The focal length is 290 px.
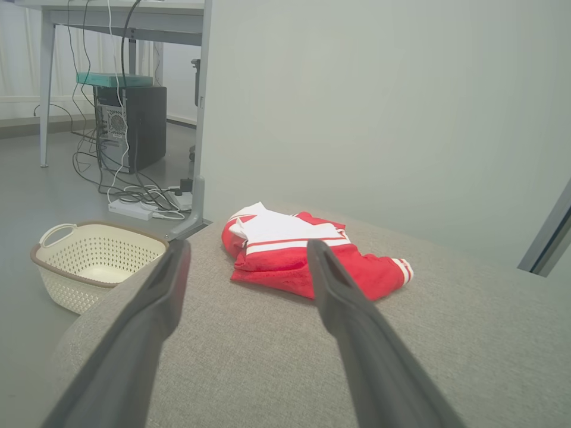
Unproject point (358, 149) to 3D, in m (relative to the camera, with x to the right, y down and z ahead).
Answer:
(0.193, -0.170, 0.809)

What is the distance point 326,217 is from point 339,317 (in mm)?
471

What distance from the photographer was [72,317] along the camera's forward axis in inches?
25.13

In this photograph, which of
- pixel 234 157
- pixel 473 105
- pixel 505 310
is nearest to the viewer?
pixel 505 310

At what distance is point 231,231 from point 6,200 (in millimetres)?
1327

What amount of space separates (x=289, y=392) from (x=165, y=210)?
1152 millimetres

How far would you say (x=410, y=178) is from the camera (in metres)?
0.78

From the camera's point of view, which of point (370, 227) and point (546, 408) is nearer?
point (546, 408)

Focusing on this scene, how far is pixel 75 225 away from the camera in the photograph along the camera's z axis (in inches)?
29.30

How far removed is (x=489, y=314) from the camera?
1.097 ft

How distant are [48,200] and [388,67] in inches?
53.36

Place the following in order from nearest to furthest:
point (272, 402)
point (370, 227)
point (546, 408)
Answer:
point (272, 402)
point (546, 408)
point (370, 227)

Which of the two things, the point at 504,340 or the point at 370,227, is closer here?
the point at 504,340

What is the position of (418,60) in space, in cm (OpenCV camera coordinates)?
(30.0, -34.8, 70.3)

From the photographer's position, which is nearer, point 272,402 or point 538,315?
point 272,402

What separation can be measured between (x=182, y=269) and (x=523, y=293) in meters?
0.47

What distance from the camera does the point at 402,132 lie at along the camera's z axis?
0.76 metres

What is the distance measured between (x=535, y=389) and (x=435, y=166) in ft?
1.92

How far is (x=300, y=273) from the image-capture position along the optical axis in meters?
0.29

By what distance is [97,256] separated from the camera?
0.80 meters

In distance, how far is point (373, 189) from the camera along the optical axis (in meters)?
0.82

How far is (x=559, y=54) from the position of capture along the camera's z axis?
0.61 m

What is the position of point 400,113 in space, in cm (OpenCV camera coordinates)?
(27.7, -24.3, 74.9)
